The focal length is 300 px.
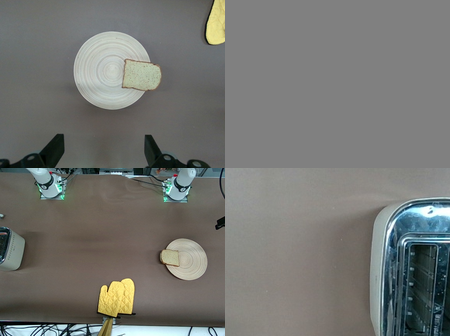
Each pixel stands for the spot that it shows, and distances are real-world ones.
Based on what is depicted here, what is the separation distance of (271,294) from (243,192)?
0.636ft

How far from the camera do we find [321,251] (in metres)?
0.570

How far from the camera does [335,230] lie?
1.854 ft

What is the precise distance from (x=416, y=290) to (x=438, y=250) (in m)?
0.101

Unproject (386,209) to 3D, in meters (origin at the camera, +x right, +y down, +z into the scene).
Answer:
(0.079, -0.067, 0.493)

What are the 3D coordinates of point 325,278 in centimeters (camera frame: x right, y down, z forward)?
(-2.3, 5.1, 57.6)

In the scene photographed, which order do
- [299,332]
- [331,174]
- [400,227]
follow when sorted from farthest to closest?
[299,332] > [331,174] > [400,227]

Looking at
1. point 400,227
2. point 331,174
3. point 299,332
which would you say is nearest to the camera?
point 400,227

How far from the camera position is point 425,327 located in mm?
426

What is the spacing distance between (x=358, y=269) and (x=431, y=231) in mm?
215

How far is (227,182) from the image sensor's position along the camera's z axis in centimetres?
55.7

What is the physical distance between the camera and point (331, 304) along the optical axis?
0.582 m

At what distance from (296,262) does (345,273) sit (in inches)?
3.72

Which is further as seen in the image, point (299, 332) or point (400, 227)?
point (299, 332)

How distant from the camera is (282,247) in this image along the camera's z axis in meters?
0.569

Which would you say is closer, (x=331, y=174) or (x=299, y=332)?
(x=331, y=174)

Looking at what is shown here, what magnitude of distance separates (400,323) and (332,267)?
0.679 feet

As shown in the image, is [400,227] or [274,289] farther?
[274,289]

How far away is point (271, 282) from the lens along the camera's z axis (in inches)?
22.75

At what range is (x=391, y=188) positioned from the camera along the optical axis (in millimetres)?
555

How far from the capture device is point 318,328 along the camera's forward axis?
0.589 meters

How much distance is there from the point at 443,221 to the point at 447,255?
0.145 ft

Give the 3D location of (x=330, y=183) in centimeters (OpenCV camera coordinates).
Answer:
(-1.1, -12.1, 55.5)
